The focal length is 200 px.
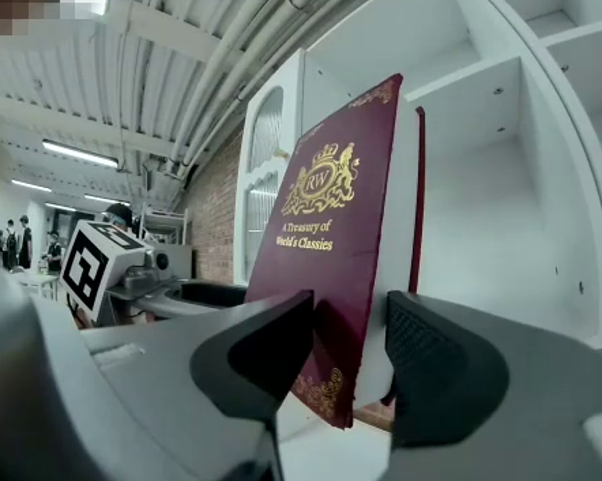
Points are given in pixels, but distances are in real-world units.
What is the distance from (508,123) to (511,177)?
0.11 m

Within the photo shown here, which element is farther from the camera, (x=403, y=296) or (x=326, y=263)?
(x=326, y=263)

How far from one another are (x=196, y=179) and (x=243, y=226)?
2.81m

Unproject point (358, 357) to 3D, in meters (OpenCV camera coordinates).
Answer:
(0.025, 0.056, 0.092)

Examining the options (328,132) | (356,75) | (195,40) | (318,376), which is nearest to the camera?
(318,376)

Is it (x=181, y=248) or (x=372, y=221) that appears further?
(x=181, y=248)

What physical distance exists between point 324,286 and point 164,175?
3734mm

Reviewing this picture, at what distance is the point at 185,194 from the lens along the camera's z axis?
11.704 ft

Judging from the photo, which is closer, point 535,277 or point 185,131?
point 535,277

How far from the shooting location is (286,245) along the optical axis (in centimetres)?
14.1

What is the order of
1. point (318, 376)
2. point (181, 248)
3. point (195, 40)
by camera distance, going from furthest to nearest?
point (181, 248), point (195, 40), point (318, 376)

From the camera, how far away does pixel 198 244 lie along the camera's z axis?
2.41m

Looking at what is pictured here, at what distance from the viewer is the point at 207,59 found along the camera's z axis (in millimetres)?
1116

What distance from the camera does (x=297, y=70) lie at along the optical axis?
39.0cm

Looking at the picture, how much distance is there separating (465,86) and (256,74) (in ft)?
4.56

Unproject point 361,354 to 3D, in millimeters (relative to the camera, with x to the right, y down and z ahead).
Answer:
(26, 55, 92)

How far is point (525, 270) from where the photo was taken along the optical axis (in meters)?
0.24

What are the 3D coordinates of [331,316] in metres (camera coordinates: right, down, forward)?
(0.015, 0.040, 0.108)

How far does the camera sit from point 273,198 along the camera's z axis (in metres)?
0.44

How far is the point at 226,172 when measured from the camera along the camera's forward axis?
1.75 m

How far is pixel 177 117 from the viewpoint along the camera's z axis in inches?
82.00

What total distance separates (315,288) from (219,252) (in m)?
1.74

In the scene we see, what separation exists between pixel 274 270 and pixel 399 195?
9.6 cm
